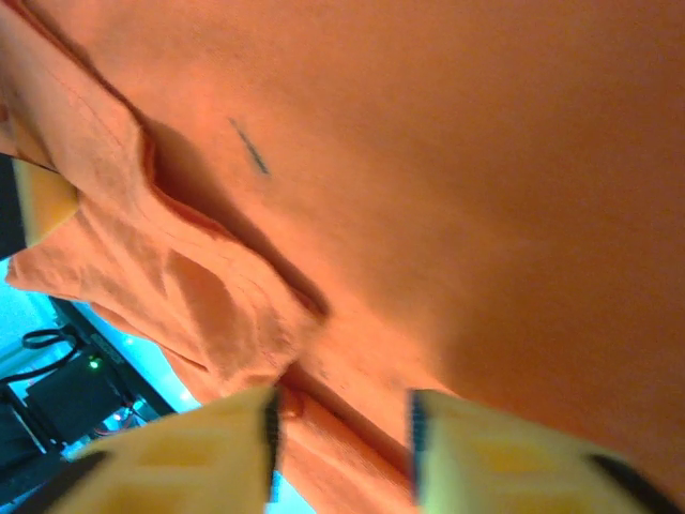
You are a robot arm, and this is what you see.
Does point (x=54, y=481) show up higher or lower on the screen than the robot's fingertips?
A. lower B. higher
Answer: A
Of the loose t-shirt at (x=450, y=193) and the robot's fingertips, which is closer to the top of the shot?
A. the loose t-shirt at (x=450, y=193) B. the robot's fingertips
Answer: A
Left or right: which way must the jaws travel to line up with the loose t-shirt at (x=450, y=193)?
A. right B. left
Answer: A
